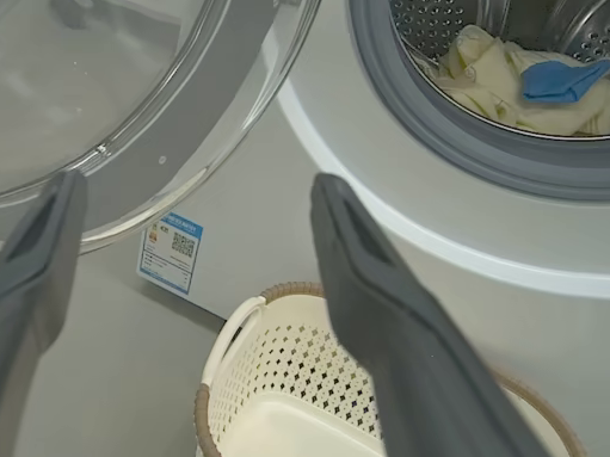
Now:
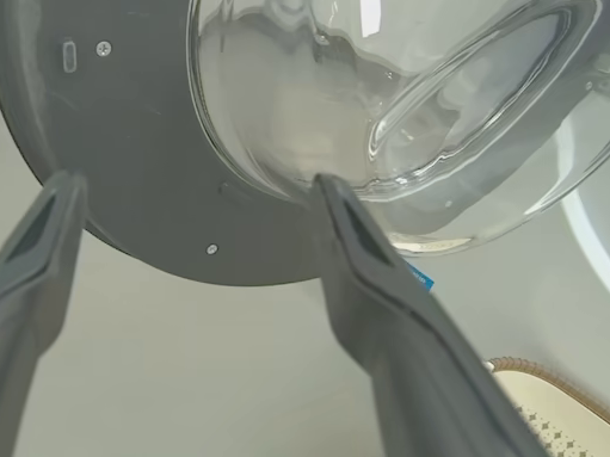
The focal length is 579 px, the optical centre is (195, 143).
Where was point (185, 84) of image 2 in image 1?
out of view
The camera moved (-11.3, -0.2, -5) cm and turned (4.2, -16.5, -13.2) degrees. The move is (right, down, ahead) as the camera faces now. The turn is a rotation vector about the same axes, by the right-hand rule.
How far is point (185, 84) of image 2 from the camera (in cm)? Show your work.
Same point in image 1: out of view, so can't triangulate
Estimated depth ≈ 29.5 cm
